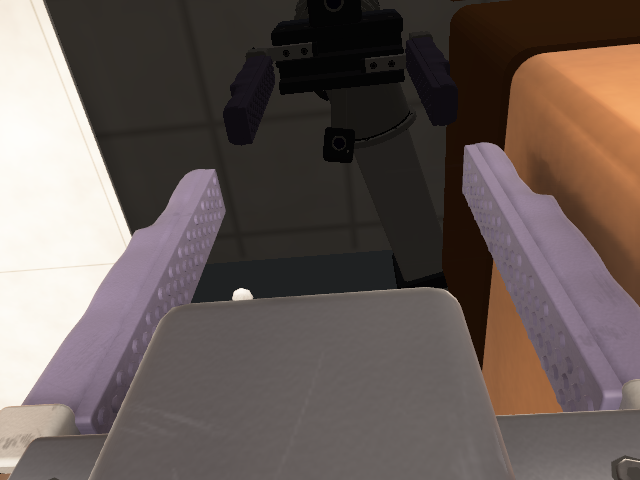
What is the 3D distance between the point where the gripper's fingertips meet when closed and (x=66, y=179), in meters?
1.063

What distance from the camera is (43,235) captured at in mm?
1151

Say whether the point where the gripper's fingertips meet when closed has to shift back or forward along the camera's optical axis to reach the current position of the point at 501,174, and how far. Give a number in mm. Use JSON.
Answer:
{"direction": "back", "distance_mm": 29}

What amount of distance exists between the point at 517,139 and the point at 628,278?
78 mm

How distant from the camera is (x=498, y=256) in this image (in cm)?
12.9

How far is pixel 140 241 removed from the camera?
0.424ft

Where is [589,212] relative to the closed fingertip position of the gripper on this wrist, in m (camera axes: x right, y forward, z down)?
(0.059, -0.046, 0.014)

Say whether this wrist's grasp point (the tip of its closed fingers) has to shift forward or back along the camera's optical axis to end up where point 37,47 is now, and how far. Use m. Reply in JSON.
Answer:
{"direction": "forward", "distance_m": 0.757}

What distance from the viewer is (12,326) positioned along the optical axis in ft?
4.297

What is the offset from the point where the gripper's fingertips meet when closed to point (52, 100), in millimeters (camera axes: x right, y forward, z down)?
(-531, 810, -253)

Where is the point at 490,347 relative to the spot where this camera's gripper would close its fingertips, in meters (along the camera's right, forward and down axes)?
(0.072, 0.063, 0.070)

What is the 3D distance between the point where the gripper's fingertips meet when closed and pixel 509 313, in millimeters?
89

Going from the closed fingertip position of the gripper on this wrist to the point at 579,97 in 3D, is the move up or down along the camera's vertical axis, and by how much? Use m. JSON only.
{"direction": "up", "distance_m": 0.018}

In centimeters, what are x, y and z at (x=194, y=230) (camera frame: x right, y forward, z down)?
(-3.5, 13.9, -0.3)

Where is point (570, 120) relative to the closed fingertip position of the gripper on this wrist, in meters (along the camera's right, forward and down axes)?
(0.059, -0.036, -0.011)

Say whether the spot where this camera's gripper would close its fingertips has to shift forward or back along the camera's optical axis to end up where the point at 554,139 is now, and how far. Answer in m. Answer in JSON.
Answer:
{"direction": "back", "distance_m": 0.027}

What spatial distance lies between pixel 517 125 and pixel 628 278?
0.080 m

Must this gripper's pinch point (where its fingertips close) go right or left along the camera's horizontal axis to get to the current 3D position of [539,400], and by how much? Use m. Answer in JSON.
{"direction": "right", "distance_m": 0.067}

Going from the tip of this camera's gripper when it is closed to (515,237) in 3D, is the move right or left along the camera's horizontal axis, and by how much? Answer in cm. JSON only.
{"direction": "right", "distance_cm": 3.8}

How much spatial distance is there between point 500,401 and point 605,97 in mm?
142
